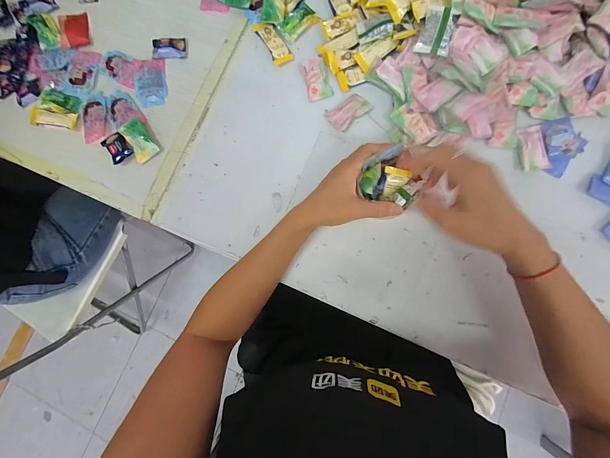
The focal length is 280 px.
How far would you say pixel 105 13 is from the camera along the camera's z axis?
0.505 meters

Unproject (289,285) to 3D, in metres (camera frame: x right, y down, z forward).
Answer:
(-0.022, 0.080, 0.393)

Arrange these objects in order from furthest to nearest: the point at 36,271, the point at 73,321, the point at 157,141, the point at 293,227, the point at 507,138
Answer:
the point at 73,321
the point at 36,271
the point at 157,141
the point at 507,138
the point at 293,227

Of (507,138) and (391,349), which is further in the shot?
(391,349)

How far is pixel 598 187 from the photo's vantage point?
1.191 ft

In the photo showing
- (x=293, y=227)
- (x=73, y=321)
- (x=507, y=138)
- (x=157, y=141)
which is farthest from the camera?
(x=73, y=321)

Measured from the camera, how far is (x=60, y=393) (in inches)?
47.48

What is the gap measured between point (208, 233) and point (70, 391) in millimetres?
1359

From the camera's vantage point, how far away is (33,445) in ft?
4.196

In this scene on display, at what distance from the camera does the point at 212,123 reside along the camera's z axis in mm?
445

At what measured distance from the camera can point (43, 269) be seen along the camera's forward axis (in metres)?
0.646

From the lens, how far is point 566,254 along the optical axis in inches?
14.41

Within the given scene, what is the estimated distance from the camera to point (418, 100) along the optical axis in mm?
383

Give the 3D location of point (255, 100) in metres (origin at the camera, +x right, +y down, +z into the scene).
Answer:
(-0.079, -0.207, 0.443)

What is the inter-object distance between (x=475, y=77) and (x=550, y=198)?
193mm

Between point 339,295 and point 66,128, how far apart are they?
1.721ft

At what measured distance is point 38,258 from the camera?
634mm

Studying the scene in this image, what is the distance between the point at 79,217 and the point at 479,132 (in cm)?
86.8

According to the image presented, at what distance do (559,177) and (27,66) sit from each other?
877 millimetres

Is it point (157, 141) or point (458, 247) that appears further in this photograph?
point (157, 141)

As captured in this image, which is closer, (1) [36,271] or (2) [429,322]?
(2) [429,322]

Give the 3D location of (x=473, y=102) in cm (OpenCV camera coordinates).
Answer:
(23.0, -17.2, 37.6)

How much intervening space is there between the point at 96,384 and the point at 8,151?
116.2 cm
